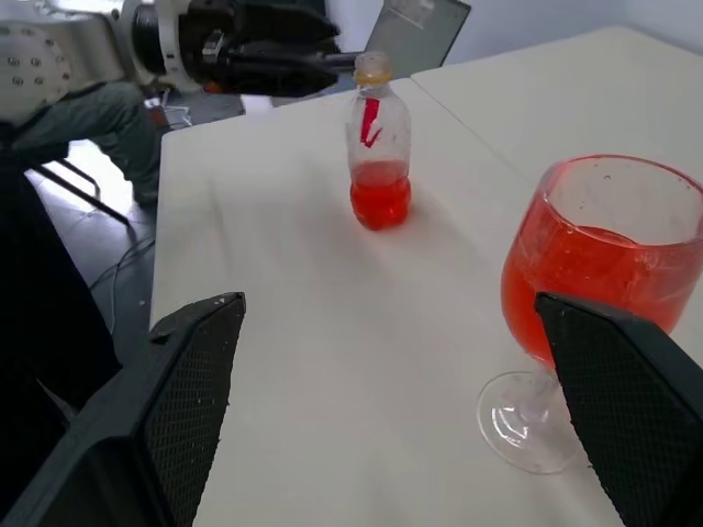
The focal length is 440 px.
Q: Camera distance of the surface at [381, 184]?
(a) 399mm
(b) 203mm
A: (a) 399mm
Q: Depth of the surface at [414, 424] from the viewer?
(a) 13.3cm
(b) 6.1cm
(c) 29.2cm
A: (c) 29.2cm
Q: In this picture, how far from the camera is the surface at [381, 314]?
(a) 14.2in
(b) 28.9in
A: (a) 14.2in
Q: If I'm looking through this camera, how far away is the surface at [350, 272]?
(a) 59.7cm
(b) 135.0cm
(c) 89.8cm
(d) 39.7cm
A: (d) 39.7cm
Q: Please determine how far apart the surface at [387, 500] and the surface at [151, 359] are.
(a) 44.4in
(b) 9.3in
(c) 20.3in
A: (b) 9.3in
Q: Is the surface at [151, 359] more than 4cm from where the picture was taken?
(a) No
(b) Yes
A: (b) Yes
